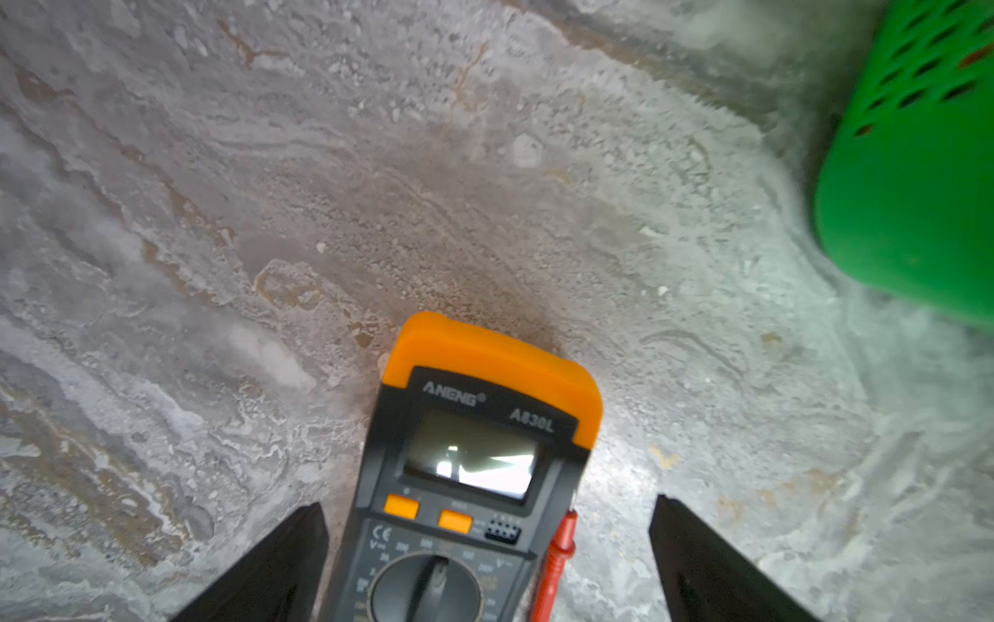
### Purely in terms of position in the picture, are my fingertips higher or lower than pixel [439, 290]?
Lower.

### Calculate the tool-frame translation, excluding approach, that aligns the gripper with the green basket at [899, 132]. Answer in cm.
11.1 centimetres right; 8.7 centimetres up.

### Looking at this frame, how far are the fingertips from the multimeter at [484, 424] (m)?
Approximately 0.022 metres.

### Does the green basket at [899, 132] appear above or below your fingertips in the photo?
Above.

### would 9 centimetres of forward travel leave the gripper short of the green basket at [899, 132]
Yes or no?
No.

